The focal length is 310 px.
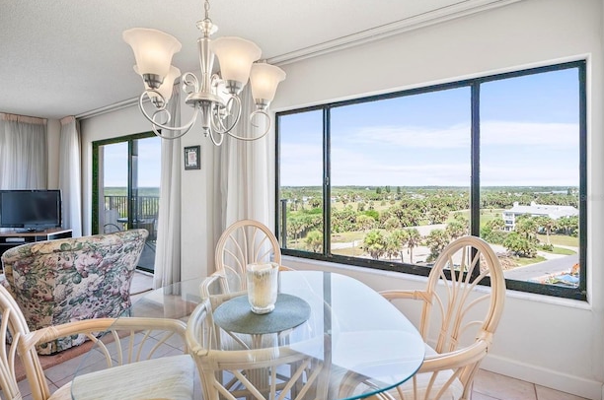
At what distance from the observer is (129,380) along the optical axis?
1.19 metres

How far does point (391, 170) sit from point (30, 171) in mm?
5776

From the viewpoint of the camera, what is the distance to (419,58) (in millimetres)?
2310

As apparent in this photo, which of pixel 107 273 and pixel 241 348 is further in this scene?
pixel 107 273

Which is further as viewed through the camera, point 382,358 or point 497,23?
point 497,23

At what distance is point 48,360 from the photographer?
87.1 inches

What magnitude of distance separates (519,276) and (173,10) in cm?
299

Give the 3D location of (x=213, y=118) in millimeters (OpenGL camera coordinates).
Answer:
(-508, 468, -1751)

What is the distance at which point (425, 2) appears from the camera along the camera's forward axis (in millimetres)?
2030

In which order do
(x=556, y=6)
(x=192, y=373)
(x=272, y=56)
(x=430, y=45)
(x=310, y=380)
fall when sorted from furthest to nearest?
(x=272, y=56), (x=430, y=45), (x=556, y=6), (x=192, y=373), (x=310, y=380)

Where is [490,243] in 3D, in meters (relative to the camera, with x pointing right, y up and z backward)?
(1.34, -0.31, -2.19)

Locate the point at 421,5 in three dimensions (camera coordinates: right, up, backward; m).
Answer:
(0.81, 1.32, -2.06)

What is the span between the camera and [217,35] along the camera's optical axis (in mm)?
2424

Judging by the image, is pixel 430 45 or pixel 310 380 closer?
pixel 310 380

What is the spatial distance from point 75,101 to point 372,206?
432 cm

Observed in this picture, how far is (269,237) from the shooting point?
227 centimetres

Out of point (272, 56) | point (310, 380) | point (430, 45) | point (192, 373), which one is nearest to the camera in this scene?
point (310, 380)

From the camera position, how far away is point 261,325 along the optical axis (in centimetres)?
121

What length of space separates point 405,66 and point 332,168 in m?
1.03

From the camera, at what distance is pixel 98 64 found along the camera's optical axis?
118 inches

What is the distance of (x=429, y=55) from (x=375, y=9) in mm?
533

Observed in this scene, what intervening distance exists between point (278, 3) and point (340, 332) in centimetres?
202

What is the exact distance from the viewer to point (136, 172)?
457cm
